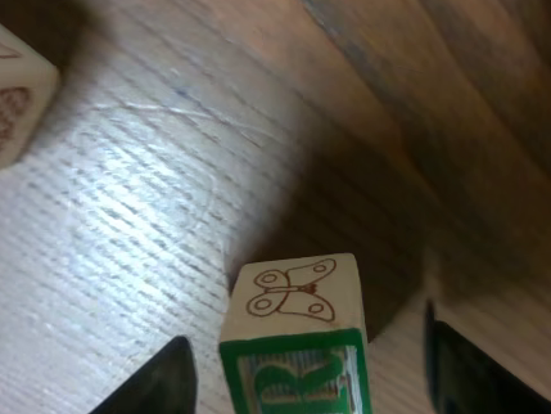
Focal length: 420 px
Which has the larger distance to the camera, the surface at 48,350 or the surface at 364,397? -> The surface at 48,350
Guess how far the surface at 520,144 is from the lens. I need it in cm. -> 8.9 cm
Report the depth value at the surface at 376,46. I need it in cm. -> 8.6 cm
